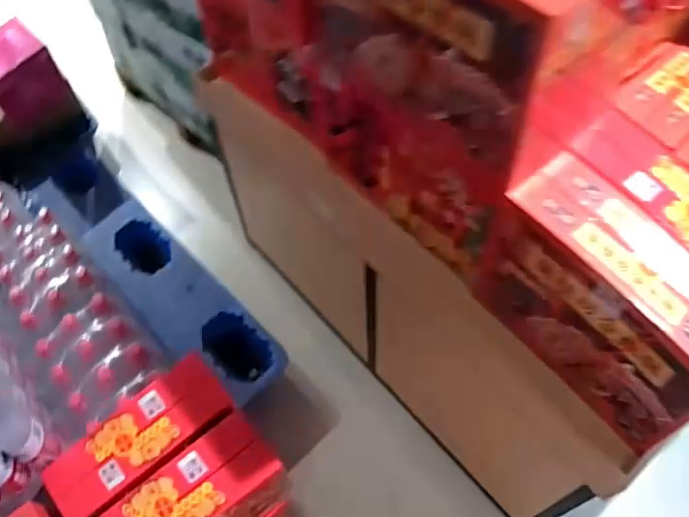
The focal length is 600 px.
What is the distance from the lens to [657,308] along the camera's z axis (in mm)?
639

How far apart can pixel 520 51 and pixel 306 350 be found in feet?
4.148

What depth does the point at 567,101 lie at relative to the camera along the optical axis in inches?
31.49

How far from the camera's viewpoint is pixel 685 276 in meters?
0.668

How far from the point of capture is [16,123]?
1795 mm

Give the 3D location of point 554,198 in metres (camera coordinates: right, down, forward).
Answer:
(0.272, -0.082, 0.741)

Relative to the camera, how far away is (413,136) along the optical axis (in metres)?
0.838

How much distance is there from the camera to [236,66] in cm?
122.2

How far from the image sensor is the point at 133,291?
5.252 ft

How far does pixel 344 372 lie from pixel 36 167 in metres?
1.280

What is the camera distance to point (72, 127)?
75.29 inches

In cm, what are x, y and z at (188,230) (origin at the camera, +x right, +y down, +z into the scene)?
(-50.4, -9.7, 189.8)

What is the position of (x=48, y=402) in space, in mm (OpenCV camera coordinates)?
(-621, 288, 1112)

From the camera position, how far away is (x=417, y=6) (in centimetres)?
64.8
